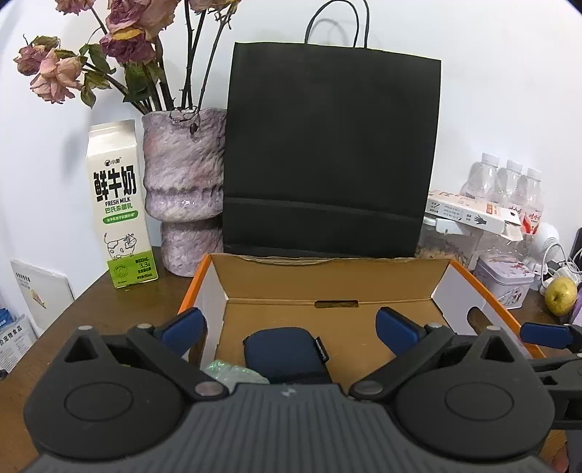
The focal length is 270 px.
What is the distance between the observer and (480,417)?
0.128 feet

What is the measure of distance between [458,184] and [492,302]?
0.240 meters

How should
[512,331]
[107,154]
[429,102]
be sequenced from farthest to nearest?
[107,154]
[429,102]
[512,331]

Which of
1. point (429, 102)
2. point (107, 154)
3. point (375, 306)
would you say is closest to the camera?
point (429, 102)

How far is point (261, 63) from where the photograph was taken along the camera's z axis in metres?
0.267

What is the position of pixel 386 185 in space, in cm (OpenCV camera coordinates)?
(11.5, -6.8, 30.3)

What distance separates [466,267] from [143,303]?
466 mm

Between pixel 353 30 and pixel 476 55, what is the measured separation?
222 mm

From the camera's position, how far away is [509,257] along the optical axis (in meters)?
0.360

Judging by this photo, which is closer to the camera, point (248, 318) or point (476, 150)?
point (248, 318)

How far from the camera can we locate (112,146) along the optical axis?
278 millimetres

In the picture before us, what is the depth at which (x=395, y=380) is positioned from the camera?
0.062 meters

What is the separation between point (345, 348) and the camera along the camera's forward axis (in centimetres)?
27.7

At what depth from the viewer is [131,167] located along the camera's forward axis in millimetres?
297

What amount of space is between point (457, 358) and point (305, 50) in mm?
322

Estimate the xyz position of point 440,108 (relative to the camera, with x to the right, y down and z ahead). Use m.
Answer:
(0.244, -0.216, 0.351)

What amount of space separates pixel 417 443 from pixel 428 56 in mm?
480

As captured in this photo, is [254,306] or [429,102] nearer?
[429,102]

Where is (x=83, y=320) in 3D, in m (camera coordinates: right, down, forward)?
(-0.271, 0.102, 0.270)

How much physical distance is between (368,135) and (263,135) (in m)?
0.122

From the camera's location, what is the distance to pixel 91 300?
308mm

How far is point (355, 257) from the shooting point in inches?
13.37
